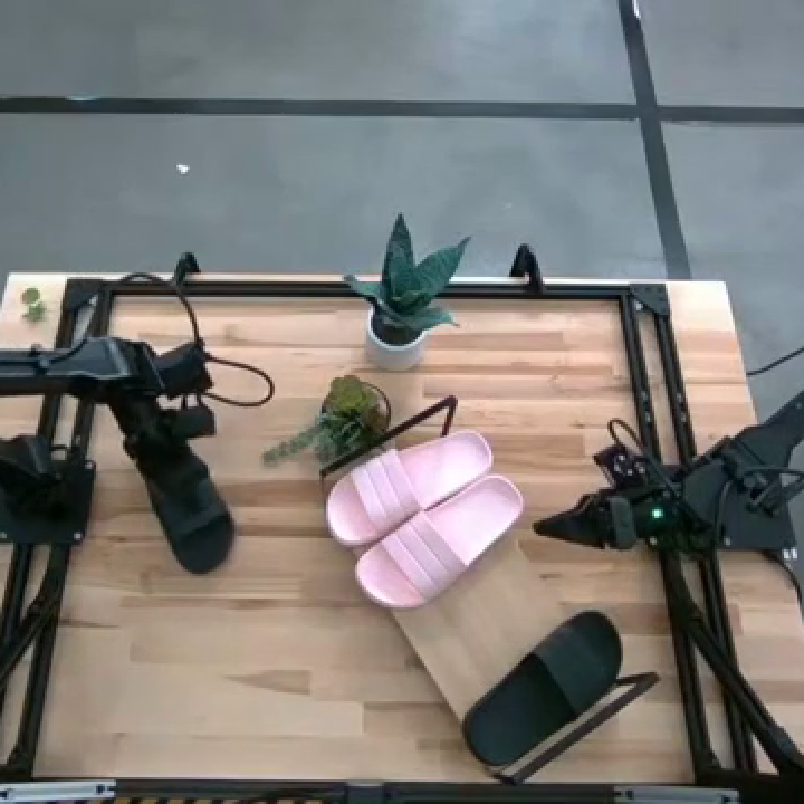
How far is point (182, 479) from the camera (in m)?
0.878
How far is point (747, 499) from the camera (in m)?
0.720
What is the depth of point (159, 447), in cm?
92.2
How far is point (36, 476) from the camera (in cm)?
90.0
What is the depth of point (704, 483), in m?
0.730
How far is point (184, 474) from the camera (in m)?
0.879
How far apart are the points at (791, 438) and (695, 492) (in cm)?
17.2
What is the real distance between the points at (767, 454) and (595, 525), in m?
0.209
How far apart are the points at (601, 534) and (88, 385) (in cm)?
59.9
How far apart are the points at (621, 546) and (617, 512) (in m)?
0.035
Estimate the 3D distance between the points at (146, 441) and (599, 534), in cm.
56.1
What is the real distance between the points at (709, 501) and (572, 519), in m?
0.146
